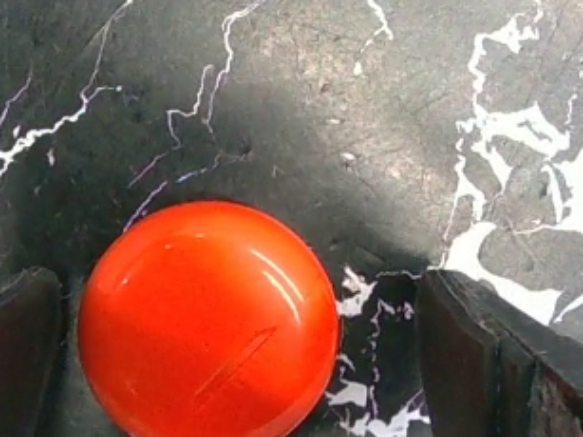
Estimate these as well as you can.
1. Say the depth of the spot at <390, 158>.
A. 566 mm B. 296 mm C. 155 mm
C
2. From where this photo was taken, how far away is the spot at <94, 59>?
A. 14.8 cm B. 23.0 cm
A
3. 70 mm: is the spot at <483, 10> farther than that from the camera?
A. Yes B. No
A
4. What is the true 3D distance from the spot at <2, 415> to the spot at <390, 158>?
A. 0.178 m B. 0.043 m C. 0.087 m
C
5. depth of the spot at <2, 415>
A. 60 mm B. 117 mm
B
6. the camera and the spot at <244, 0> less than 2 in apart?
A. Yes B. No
B
